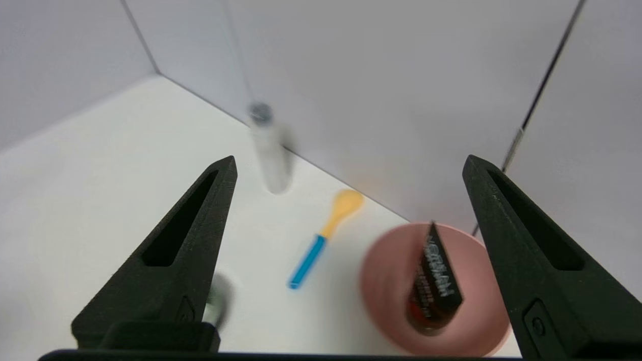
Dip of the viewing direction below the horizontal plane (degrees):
47°
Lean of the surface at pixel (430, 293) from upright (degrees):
5°
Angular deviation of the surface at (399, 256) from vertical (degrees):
29°
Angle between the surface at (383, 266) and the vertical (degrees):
29°
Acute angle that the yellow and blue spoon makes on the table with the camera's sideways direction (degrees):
55°
